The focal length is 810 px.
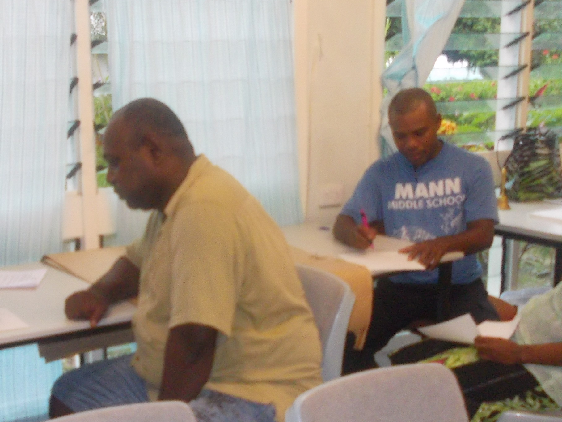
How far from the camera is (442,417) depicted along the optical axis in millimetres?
1569

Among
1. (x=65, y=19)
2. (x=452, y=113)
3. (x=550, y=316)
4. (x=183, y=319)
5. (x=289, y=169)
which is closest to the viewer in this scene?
(x=183, y=319)

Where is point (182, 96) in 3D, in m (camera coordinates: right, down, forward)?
(-0.38, -0.44, 3.17)

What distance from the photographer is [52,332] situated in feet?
6.92

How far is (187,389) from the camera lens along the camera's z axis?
183cm

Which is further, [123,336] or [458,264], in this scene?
[458,264]

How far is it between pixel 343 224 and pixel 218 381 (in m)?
1.30

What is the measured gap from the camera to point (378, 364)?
3174mm

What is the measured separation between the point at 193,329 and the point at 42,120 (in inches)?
54.8

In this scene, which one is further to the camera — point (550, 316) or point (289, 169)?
point (289, 169)

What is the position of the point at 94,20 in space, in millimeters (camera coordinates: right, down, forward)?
(-689, -699, 3003)

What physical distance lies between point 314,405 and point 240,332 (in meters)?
0.56

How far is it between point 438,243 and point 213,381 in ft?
4.12

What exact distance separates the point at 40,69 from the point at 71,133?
279 mm

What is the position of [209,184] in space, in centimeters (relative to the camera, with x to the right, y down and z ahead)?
(-17, -6, 190)

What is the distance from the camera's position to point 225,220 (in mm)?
1839

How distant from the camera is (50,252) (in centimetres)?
296

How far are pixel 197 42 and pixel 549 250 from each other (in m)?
2.60

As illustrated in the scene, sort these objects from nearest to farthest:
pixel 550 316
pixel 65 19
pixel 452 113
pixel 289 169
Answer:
1. pixel 550 316
2. pixel 65 19
3. pixel 289 169
4. pixel 452 113

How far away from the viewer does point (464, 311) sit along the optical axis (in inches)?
124

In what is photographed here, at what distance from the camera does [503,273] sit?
15.1 feet

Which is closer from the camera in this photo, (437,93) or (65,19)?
(65,19)

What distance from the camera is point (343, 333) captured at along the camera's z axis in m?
2.20
